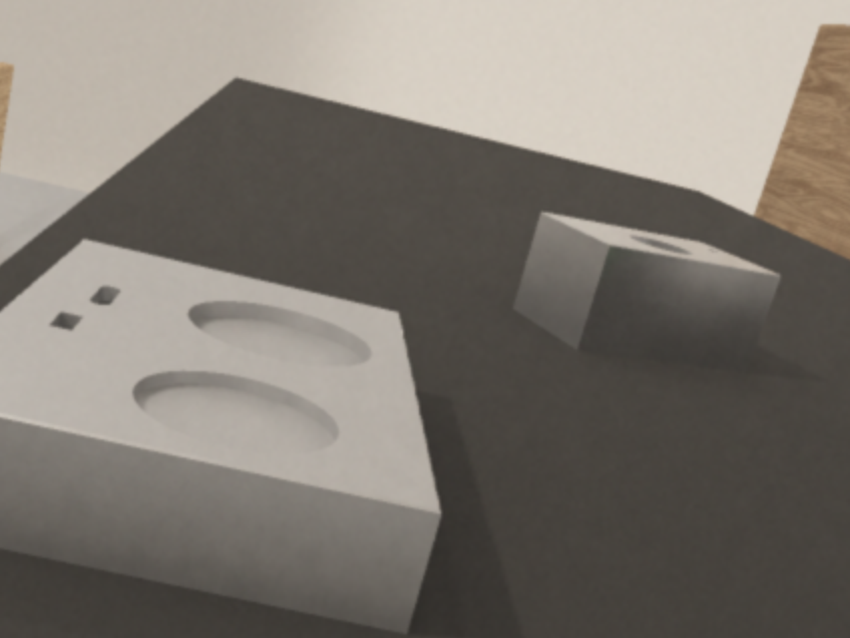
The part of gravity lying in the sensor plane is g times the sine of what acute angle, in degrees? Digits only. 77
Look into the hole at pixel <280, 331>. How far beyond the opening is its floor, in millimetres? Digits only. 4
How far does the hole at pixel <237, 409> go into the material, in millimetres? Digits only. 3
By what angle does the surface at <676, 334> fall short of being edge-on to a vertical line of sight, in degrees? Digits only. 0
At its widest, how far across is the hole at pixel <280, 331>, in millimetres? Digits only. 46
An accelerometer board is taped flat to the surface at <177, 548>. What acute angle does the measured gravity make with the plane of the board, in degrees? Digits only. 0
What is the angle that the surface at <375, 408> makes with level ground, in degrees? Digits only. 0
